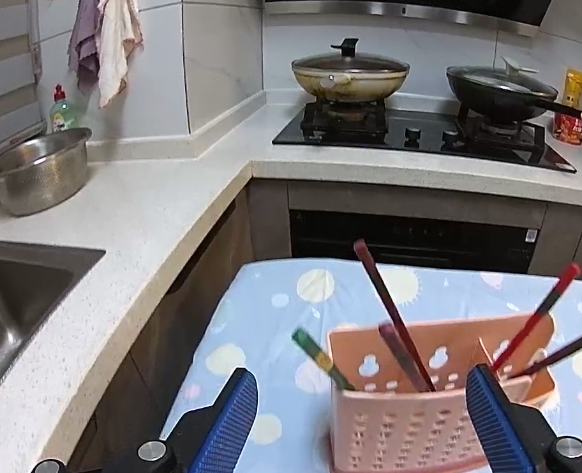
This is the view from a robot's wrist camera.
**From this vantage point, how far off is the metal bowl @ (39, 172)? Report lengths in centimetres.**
66.0 centimetres

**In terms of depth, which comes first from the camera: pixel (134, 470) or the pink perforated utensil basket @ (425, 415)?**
Pixel (134, 470)

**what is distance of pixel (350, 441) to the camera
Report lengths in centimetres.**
25.8 centimetres

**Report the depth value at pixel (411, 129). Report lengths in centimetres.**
87.8 centimetres

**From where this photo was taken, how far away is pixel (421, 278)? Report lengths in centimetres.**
50.9 centimetres

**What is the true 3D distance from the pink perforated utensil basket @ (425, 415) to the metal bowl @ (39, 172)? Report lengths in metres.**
0.774 metres

